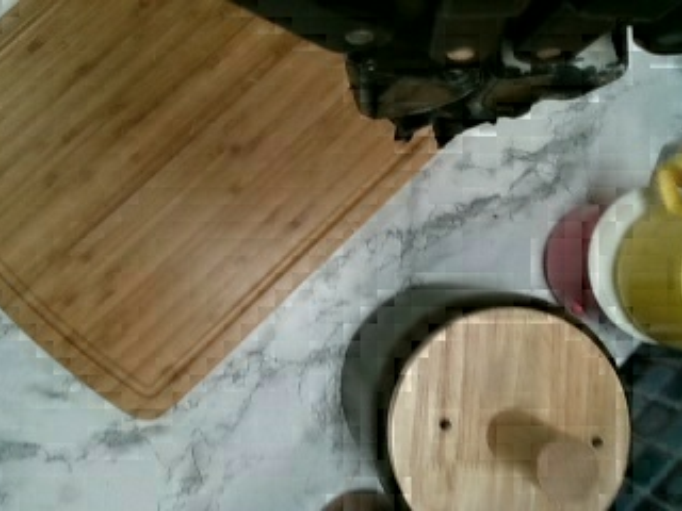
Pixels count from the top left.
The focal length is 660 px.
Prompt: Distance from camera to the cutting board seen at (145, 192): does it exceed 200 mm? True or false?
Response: True.

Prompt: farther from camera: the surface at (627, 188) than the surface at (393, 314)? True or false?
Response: True.

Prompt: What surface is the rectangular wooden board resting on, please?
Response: A white and grey marbled surface

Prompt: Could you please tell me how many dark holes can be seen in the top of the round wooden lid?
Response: There are two dark holes in the top of the lid.

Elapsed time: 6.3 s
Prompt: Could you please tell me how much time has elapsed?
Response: The elapsed time is 6.3 seconds.

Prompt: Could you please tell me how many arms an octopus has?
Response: An octopus has eight arms.

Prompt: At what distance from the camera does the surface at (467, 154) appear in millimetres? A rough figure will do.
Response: ~542 mm.

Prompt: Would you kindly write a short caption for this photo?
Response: A wooden board and a round wooden lid with a knob sit on a marbled surface beneath a dark gripper.

